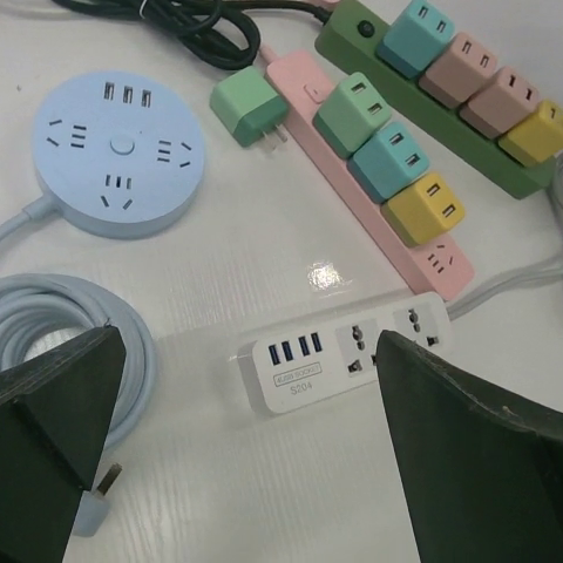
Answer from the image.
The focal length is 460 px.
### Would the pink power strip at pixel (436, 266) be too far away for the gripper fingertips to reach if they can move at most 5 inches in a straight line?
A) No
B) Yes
B

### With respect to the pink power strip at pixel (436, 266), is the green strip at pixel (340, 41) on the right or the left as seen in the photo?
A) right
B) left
B

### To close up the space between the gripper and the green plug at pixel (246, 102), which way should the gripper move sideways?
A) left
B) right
A

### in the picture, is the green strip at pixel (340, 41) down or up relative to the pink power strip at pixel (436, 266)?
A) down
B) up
B

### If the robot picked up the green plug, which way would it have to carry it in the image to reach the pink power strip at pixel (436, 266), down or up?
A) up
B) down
B

